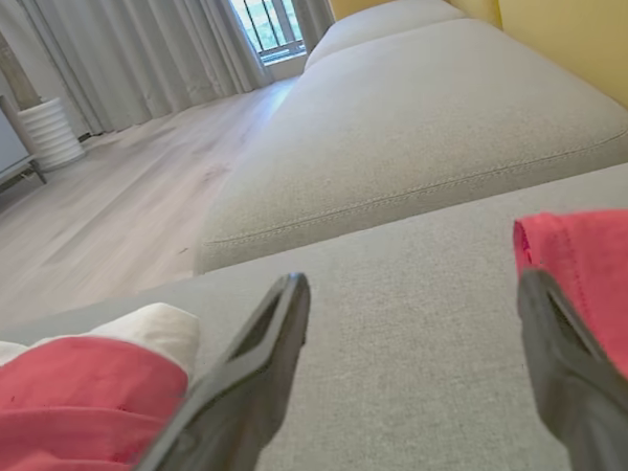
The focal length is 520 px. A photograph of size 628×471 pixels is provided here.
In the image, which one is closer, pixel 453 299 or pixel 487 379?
pixel 487 379

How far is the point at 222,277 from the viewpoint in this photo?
41.5 cm

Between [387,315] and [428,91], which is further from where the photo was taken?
[428,91]

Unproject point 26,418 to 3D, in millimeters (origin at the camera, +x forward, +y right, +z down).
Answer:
(225, -113, 73)

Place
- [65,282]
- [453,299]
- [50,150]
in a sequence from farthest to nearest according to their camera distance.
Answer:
[50,150] > [65,282] > [453,299]

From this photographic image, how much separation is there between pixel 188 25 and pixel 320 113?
3124mm

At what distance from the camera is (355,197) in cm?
56.6

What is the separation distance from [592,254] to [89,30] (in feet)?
13.33

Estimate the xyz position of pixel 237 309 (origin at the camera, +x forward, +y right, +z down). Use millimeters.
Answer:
(347, -48, 48)

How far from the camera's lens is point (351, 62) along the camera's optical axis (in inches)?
46.83

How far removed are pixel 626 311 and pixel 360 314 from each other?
0.472 ft

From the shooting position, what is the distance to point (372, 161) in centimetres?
59.5

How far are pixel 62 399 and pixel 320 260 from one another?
19.3cm

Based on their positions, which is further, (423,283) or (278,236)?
(278,236)

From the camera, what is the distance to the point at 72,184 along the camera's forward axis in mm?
2778

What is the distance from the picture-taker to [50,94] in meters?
3.52

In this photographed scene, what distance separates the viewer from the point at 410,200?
0.54 metres

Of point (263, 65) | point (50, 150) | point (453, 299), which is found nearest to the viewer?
point (453, 299)

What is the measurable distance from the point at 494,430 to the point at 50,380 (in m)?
0.19

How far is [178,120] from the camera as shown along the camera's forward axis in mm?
3479

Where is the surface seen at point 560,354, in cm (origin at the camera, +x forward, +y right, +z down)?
(7.7, 3.9, 1.9)

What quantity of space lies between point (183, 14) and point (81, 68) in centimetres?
82.6

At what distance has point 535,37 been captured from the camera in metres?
1.02
